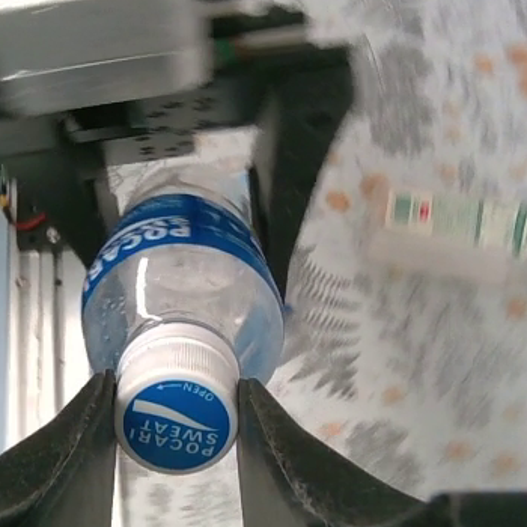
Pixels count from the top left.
<question>Rotate the picture so its right edge becomes the top. Is the cap @ column 176, row 422 now below or above the slim bottle @ column 463, row 225?</question>
<answer>Below.</answer>
<question>If two balls were rolled at equal speed straight from the camera, one to the slim bottle @ column 463, row 225 and one to the cap @ column 176, row 422, which object would be hit first, the slim bottle @ column 463, row 225 or the cap @ column 176, row 422?</question>
<answer>The cap.</answer>
<question>Which side of the cap @ column 176, row 422, left or right in the image, would need padding to protect it from a sideways knock against the slim bottle @ column 463, row 225?</question>
<answer>Right.</answer>
<question>With one ping from a sonar on the camera, would it pick up the echo off the slim bottle @ column 463, row 225 before the one off the cap @ column 176, row 422?</question>
<answer>No.</answer>
<question>Going from the top of the image toward the bottom, which do you get to later: the slim bottle @ column 463, row 225 or the cap @ column 176, row 422?</question>
<answer>The cap.</answer>
